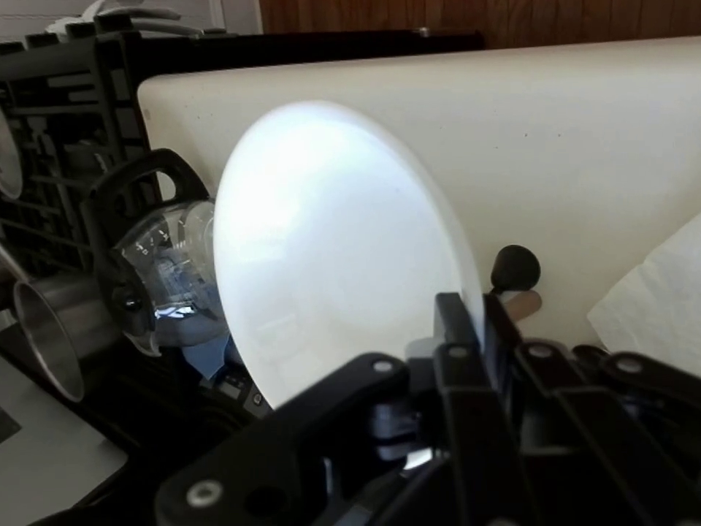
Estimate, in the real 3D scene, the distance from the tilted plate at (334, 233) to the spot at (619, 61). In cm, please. 19.8 cm
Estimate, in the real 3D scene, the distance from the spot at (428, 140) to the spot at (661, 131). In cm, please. 16.0 cm
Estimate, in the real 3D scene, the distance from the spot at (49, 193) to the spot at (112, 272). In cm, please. 46.8 cm
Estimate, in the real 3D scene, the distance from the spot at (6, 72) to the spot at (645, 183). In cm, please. 88.7 cm
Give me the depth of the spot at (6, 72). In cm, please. 82.0 cm
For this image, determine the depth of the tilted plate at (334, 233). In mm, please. 238 mm
